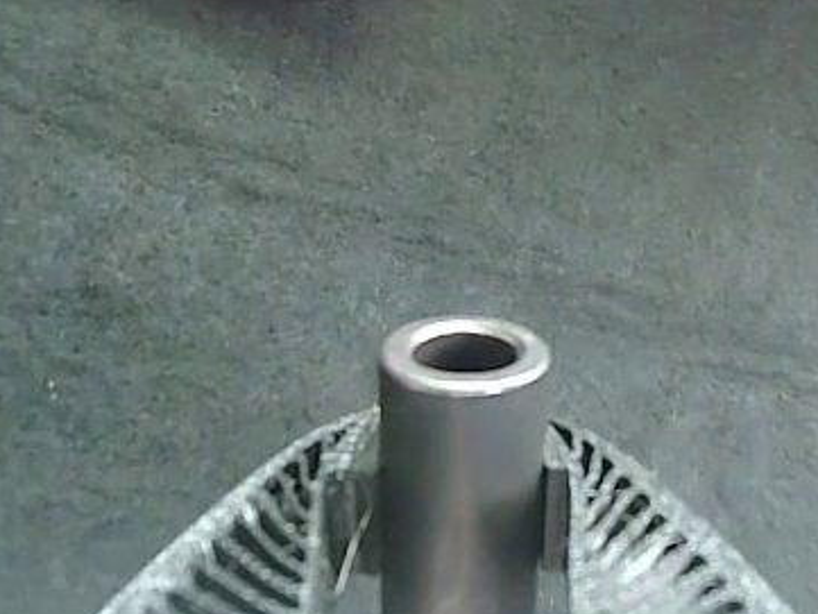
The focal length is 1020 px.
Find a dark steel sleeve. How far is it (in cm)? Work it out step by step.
Pixel: (461, 422)
Opposite edges: (379, 490), (542, 490)
Size in pixels = 542 - 379 = 163 px
Physical size ≈ 1.9 cm
Distance from the camera = focal length * physical size / size in pixels = 1020 * 1.9 / 163 = 11.9 cm
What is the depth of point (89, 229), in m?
0.200
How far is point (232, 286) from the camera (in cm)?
20.6
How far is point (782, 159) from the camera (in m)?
0.281
